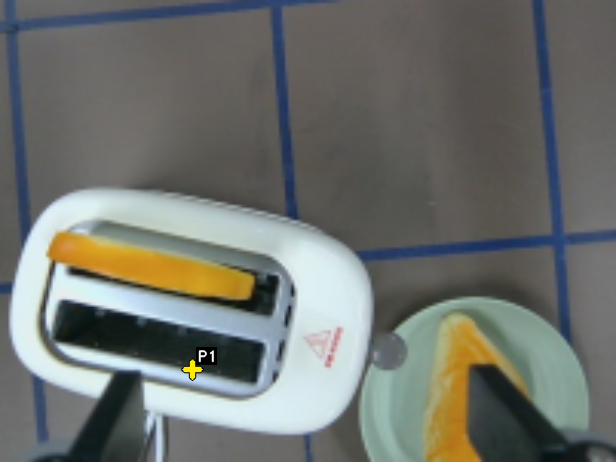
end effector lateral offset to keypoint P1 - left by 5.5 cm
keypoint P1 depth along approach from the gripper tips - 16.2 cm
